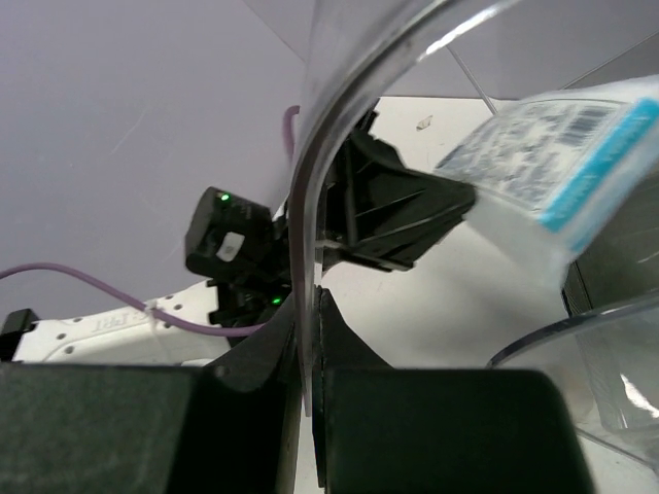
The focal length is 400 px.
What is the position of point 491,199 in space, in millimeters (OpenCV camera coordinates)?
(85, -29, 212)

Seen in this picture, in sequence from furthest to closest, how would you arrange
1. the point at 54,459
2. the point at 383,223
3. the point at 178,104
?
the point at 178,104 > the point at 383,223 > the point at 54,459

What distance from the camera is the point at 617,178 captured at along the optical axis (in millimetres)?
172

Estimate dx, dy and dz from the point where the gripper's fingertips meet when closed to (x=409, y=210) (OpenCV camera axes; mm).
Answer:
(56, -43, 105)

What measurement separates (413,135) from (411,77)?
0.311 feet

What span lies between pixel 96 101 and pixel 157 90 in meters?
0.10

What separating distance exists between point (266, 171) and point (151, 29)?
1.062ft

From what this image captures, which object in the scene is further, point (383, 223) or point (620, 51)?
point (620, 51)

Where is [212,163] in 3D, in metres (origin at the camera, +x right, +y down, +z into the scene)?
(-0.234, -0.179, 0.802)

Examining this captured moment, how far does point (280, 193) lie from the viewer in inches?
35.38

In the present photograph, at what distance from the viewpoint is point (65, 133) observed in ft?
2.17

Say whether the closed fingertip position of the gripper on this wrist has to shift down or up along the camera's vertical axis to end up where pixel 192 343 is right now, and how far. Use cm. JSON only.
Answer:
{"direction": "down", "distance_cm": 6.6}

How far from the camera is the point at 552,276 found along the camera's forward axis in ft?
0.62

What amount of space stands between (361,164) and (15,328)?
34.7cm

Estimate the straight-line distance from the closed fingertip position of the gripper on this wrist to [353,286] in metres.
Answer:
0.46

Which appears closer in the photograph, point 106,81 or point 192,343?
point 192,343

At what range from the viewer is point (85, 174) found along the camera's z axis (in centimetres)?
69.7

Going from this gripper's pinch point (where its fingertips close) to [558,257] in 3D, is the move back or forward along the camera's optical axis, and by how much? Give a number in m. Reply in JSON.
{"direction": "forward", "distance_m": 0.032}

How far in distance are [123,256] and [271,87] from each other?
44.3 cm

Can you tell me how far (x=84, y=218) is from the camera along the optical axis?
71.7 cm

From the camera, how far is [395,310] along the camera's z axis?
1.748 feet

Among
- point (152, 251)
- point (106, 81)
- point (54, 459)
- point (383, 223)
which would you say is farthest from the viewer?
point (152, 251)

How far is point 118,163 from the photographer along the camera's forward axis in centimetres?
71.7

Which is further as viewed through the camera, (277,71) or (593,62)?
(277,71)

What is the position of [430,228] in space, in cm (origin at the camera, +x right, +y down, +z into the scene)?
(6.2, -1.5, 25.0)

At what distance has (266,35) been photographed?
30.54 inches

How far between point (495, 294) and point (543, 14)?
0.29 meters
